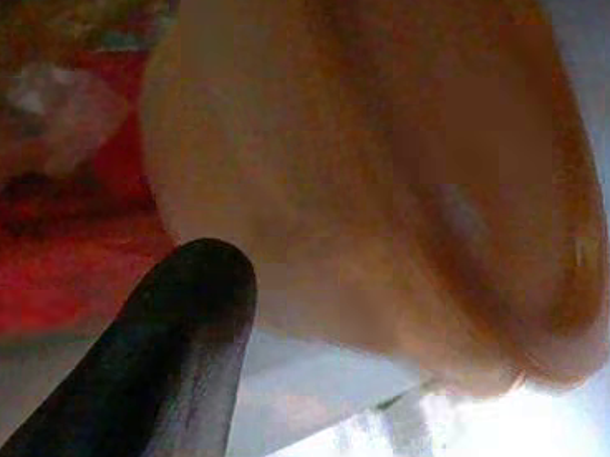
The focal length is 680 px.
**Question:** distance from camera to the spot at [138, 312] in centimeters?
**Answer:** Approx. 8.1 centimetres

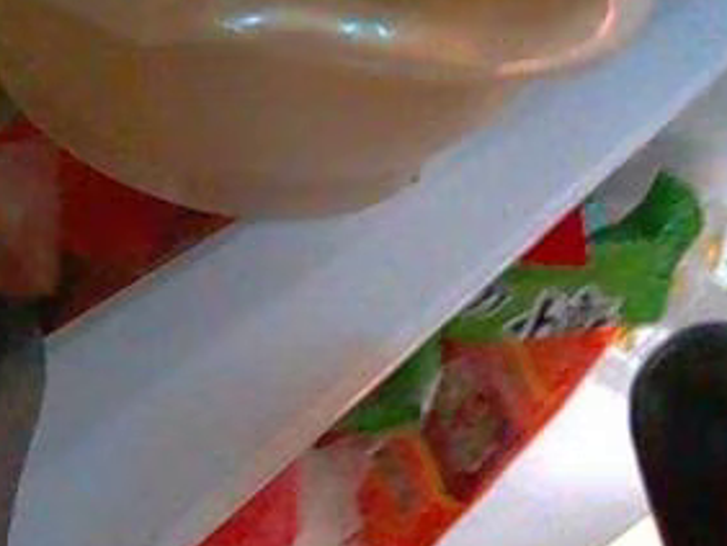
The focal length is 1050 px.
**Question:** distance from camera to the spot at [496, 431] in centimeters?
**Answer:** Approx. 44.4 centimetres

